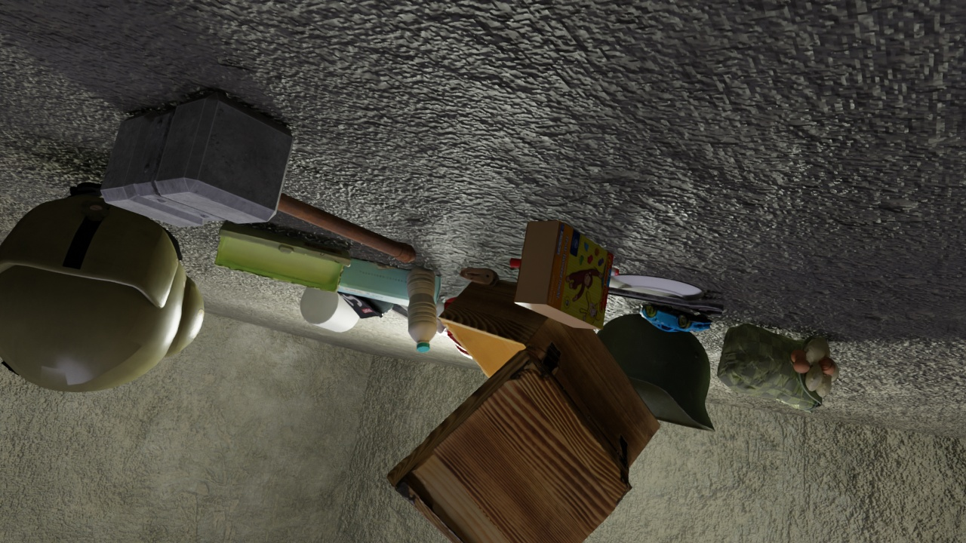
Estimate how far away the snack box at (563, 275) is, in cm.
75.6
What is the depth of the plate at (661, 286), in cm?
93.1
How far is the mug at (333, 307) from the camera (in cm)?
144.0
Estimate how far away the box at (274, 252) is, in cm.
101.9
